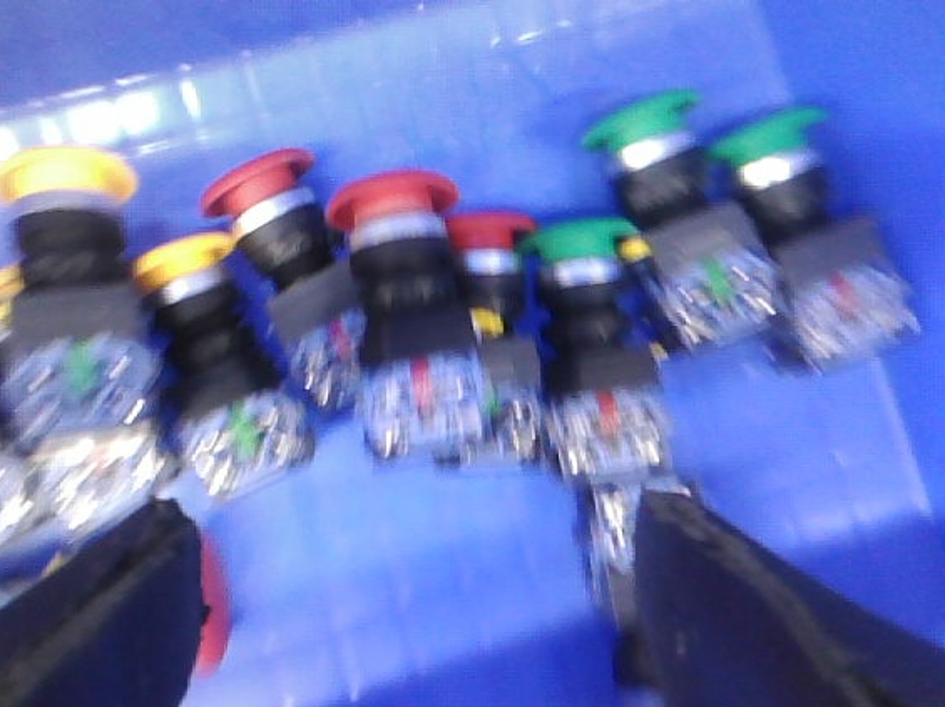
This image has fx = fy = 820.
If a marble started at the yellow button at [72, 167] and rolled straight toward the left edge of the photo, would it cross the photo's centre line? No
Sliding the yellow button at [72, 167] away from the red button at [273, 174]? Push it left or right, as the camera sees it? Left
